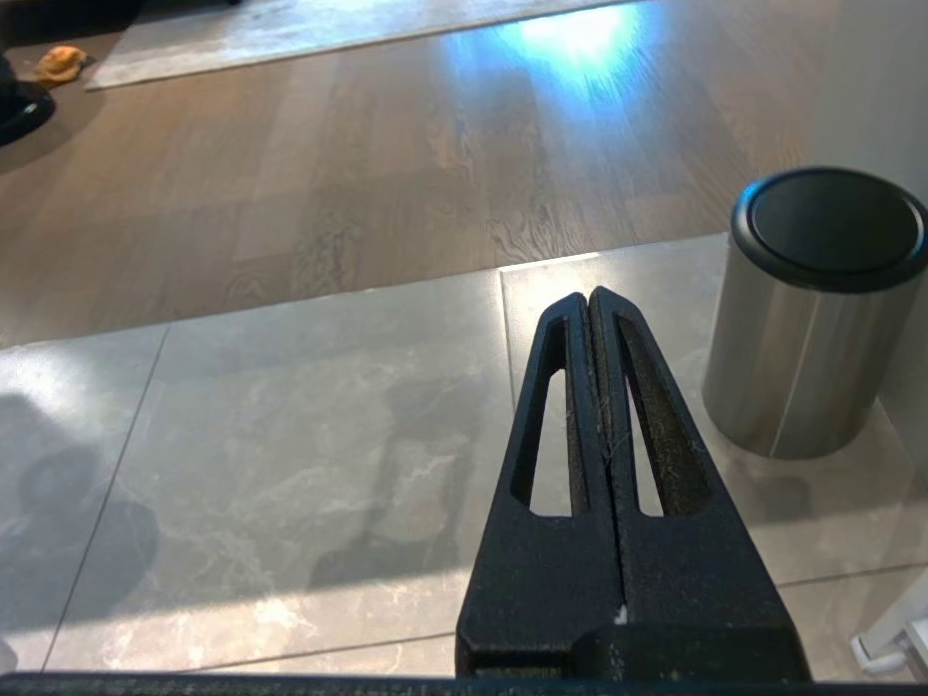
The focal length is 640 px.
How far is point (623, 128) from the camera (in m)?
1.300
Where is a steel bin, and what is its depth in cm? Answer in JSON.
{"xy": [820, 305], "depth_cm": 61.8}
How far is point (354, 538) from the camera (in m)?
0.804
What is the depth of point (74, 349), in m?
1.069
